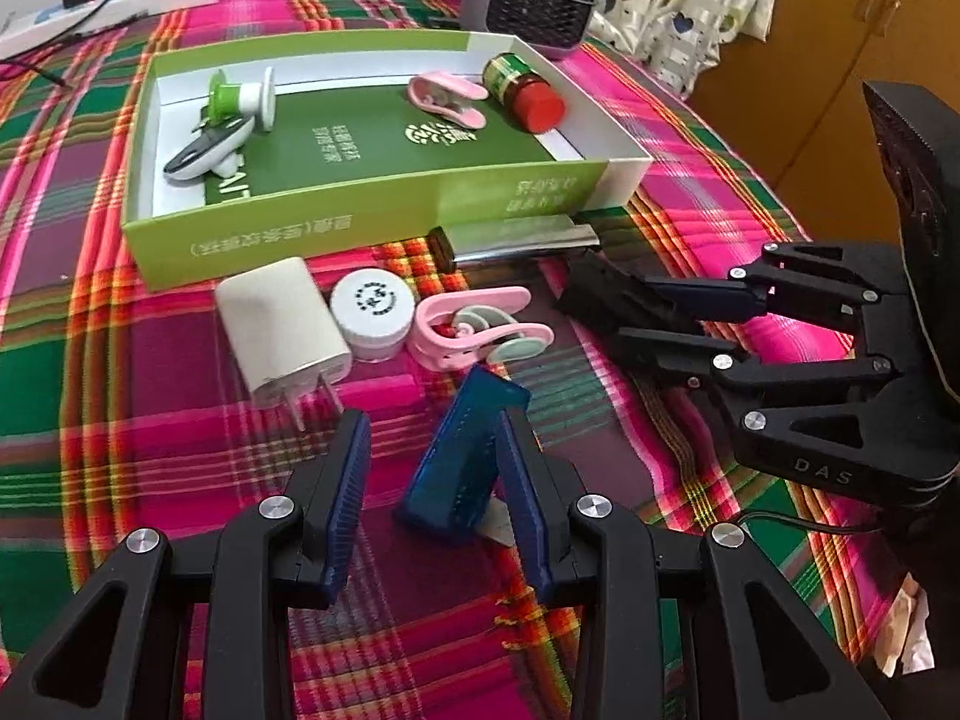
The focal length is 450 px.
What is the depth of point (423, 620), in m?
0.104
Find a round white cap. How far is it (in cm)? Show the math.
Pixel: (374, 311)
Opposite edges: (358, 269), (395, 355)
Span in pixels = √((395 - 358)² + (355 - 269)²) = 94 px
Real span ≈ 3.0 cm
Distance from the camera = focal length · real span / span in pixels = 450 · 3.0 / 94 = 14.4 cm
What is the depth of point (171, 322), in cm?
14.1
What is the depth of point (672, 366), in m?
0.142
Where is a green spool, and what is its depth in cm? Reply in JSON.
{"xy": [244, 98], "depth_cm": 19.1}
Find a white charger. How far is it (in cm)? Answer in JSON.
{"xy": [280, 333], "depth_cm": 12.9}
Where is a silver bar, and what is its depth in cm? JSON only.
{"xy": [520, 238], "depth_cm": 18.7}
